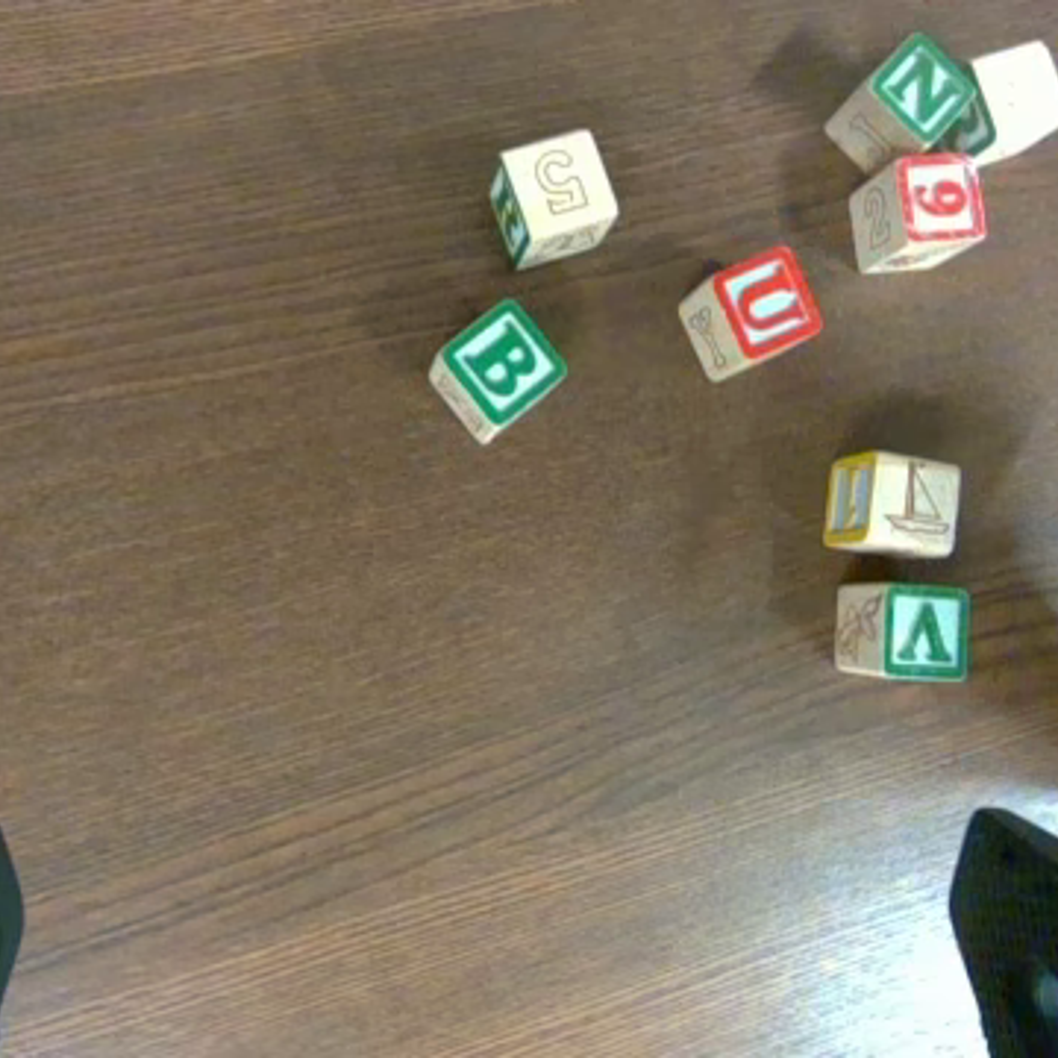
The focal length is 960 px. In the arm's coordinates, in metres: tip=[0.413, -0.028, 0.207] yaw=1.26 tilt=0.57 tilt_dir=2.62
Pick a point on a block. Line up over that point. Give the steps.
Block: pixel (553, 195)
Spot straight below the gripper: (401, 704)
Error right in the picture ~ 0.043 m
Error up in the picture ~ 0.159 m
Picture right, in the arm's axes = (cos(yaw), sin(yaw)) = (cos(1.26), sin(1.26)) = (0.306, 0.952)
Picture up, in the arm's axes = (-sin(yaw), cos(yaw)) = (-0.952, 0.306)
Move = error right * picture right + error up * picture up = 0.043 * (0.306, 0.952) + 0.159 * (-0.952, 0.306) = (-0.138, 0.090) m
New position = tip + move = (0.413, -0.028) + (-0.138, 0.090) = (0.275, 0.062) m
Distance to move = sqrt((-0.138)**2 + 0.090**2) = 0.165 m
Lined up to begin with (within 0.02 m)? 0.165 >= 0.02, so no
